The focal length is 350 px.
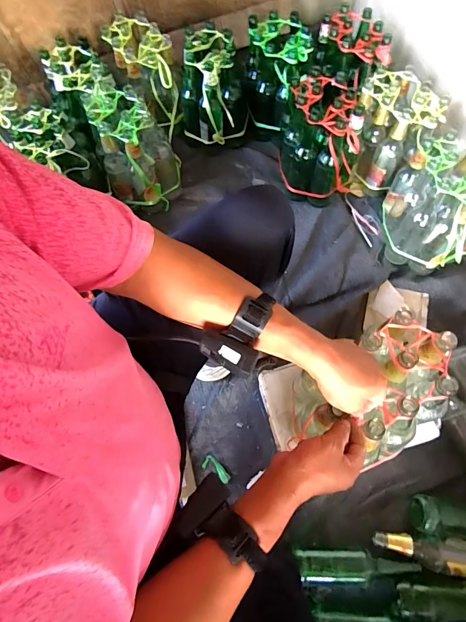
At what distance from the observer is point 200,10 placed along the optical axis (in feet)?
3.625

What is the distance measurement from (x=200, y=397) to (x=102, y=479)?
0.610 m

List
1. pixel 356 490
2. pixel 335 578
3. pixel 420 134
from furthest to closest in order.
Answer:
pixel 420 134 > pixel 356 490 > pixel 335 578

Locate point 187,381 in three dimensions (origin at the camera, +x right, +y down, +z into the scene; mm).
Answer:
(-66, 104, 507)

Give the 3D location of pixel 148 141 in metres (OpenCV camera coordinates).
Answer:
(-0.240, -0.481, 0.997)

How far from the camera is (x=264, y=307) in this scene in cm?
40.4

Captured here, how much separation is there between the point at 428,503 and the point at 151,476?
0.657 m

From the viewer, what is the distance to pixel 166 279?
1.330ft

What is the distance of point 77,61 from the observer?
3.347ft

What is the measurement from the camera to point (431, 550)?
701mm

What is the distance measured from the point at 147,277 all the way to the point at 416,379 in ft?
1.552

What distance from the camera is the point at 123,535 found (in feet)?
0.942

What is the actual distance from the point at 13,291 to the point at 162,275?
0.177m

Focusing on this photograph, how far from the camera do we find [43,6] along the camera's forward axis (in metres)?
1.011

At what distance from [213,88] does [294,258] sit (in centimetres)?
52.6

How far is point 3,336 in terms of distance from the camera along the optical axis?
0.224 metres

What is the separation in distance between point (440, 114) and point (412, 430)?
0.784 metres

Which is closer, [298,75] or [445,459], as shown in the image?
[445,459]

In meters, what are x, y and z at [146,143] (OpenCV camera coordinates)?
(-0.245, -0.474, 0.998)

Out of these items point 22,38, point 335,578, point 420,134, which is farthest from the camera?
point 22,38

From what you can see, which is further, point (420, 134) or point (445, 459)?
point (420, 134)

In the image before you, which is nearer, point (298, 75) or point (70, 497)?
point (70, 497)

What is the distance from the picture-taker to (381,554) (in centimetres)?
70.4
